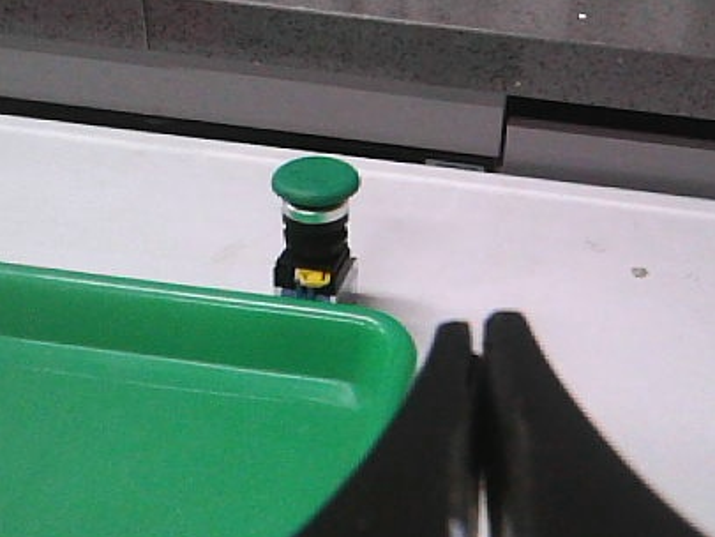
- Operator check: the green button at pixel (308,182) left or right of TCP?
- Left
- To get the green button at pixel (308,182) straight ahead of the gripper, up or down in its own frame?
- Down
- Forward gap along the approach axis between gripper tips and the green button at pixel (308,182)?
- 25.0 cm
